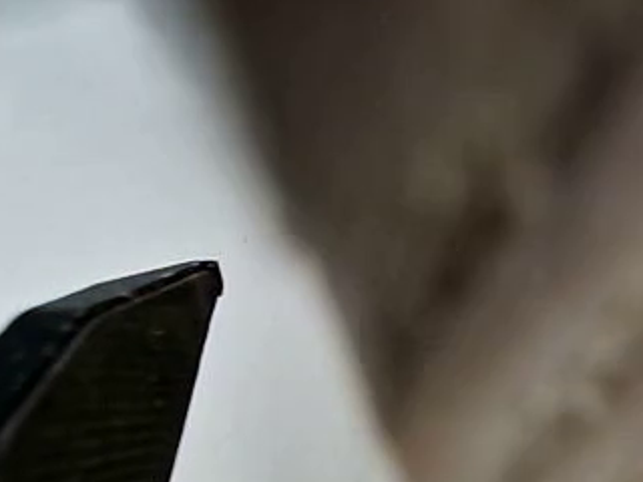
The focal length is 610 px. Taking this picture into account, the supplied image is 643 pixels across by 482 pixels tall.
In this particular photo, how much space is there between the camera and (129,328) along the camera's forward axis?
0.077m

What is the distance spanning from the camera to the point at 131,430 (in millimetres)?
76

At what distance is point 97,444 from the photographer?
2.75 inches

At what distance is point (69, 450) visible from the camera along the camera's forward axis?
0.216 ft

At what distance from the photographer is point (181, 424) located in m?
0.088

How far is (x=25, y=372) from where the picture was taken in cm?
6.5
